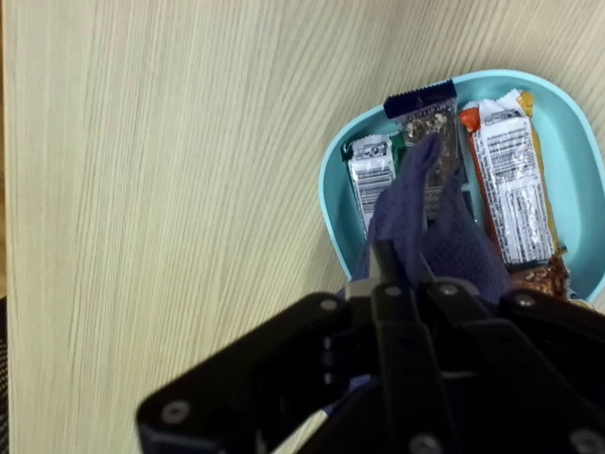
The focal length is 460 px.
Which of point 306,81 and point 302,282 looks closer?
point 306,81

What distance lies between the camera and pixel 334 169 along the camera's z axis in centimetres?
34.7

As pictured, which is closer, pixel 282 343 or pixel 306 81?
pixel 282 343

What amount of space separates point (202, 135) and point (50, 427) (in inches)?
19.85

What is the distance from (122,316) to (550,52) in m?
0.470

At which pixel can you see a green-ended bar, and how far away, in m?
(369,171), 0.328 m

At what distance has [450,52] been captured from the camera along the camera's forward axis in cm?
31.0

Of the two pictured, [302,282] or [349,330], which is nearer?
[349,330]

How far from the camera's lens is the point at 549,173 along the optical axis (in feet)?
1.028

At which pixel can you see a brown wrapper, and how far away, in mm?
(539,277), 307 mm

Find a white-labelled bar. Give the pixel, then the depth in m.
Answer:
(515, 183), 0.296 m

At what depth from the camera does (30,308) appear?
1.839 ft

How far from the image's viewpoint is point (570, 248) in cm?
32.6

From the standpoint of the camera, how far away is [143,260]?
472 mm

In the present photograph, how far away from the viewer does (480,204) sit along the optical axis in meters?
0.335

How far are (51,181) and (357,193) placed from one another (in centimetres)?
32.8

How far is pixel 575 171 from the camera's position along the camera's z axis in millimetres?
304

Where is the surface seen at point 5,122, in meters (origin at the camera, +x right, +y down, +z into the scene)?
(-0.296, -0.105, 0.465)

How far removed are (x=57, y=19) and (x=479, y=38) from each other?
350 mm

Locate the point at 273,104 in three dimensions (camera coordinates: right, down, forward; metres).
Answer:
(-0.023, -0.097, 0.365)

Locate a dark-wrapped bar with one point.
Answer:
(426, 123)
